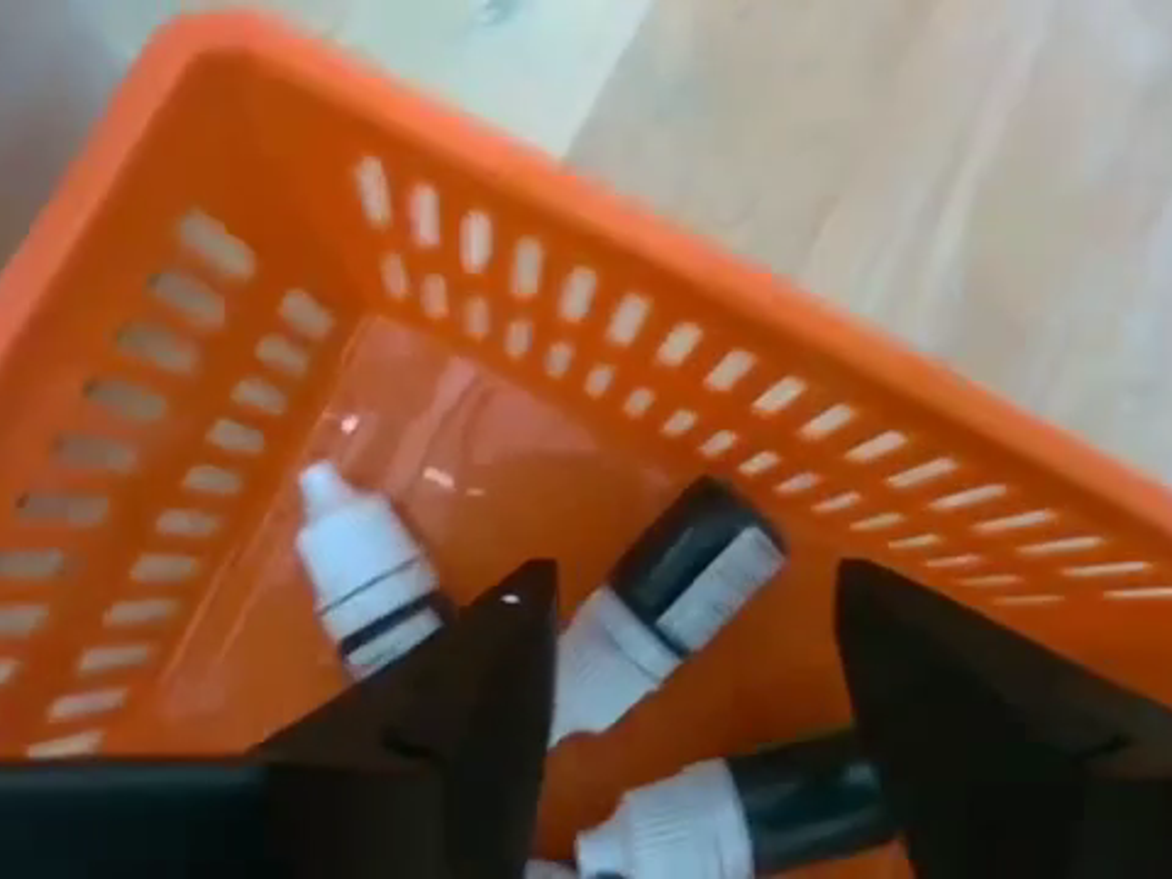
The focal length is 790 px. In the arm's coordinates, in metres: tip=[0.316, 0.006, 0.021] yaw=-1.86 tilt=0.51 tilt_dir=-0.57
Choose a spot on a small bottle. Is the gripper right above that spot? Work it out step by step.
Small bottle: pixel (704, 557)
Going straight down, the gripper lands at: (681, 583)
Offset right in the image ≈ 0.003 m
Offset up in the image ≈ 0.004 m
Image right, in the arm's axes = (cos(yaw), sin(yaw)) = (cos(-1.86), sin(-1.86)) = (-0.285, -0.958)
Image up, in the arm's axes = (-sin(yaw), cos(yaw)) = (0.958, -0.285)
Move = offset right · image right + offset up · image up = 0.003 · (-0.285, -0.958) + 0.004 · (0.958, -0.285) = (0.003, -0.004) m
Goal = tip + move = (0.316, 0.006) + (0.003, -0.004) = (0.319, 0.002) m
Distance to move = √(0.003² + (-0.004)²) = 0.005 m
Lined up (within 0.02 m)? 0.005 < 0.02, so yes
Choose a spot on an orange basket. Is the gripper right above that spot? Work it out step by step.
Orange basket: pixel (318, 279)
Going straight down, the gripper lands at: (681, 583)
Offset right in the image ≈ -0.054 m
Offset up in the image ≈ 0.044 m
Image right, in the arm's axes = (cos(yaw), sin(yaw)) = (cos(-1.86), sin(-1.86)) = (-0.285, -0.958)
Image up, in the arm's axes = (-sin(yaw), cos(yaw)) = (0.958, -0.285)
Move = offset right · image right + offset up · image up = -0.054 · (-0.285, -0.958) + 0.044 · (0.958, -0.285) = (0.058, 0.039) m
Goal = tip + move = (0.316, 0.006) + (0.058, 0.039) = (0.374, 0.045) m
Distance to move = √(0.058² + 0.039²) = 0.070 m
Lined up (within 0.02 m)? 0.070 ≥ 0.02, so no
